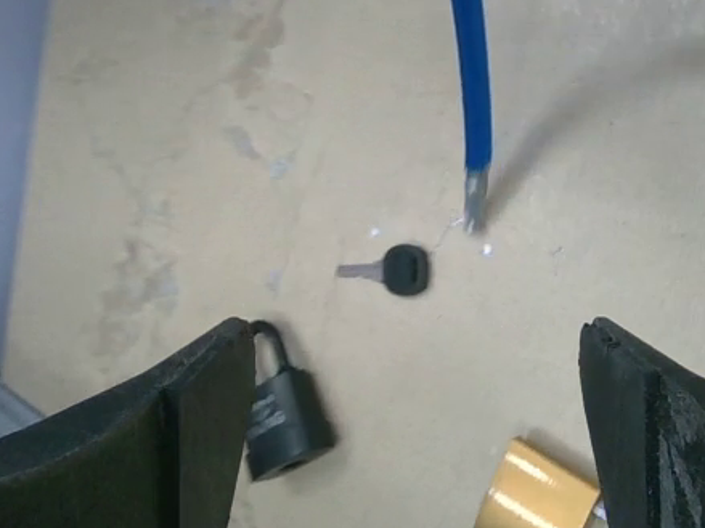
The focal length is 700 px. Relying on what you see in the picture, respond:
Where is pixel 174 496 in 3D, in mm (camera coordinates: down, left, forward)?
(34, 26, 104)

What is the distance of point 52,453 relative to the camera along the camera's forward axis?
81 mm

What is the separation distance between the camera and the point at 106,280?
560 millimetres

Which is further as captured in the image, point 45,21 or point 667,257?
point 45,21

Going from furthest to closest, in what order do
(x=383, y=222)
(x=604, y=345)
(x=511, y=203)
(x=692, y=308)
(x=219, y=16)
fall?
(x=219, y=16) > (x=383, y=222) > (x=511, y=203) > (x=692, y=308) > (x=604, y=345)

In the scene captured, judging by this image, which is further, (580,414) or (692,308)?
(580,414)

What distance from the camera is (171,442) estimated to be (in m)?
0.10

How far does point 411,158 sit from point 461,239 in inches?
2.09

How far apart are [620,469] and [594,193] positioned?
0.20 meters

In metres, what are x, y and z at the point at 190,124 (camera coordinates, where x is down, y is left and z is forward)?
(-0.096, 0.110, 0.492)

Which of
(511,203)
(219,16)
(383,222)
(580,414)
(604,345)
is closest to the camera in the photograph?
(604,345)

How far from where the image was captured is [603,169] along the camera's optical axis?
0.29 meters

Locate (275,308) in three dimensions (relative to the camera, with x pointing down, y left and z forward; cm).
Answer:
(2.7, 4.6, 43.1)

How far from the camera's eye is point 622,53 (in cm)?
28.9

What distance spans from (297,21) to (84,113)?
0.25 m

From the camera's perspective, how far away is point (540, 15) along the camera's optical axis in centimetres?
31.6

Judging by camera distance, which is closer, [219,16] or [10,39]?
[219,16]

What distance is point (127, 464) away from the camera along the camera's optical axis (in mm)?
89

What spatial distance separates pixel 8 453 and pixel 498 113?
0.29 m

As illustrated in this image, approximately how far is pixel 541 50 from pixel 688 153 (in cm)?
8.5

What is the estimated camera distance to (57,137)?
2.024 ft

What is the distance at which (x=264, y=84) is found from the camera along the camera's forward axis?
441 mm

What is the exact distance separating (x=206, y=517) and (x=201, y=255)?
0.37m
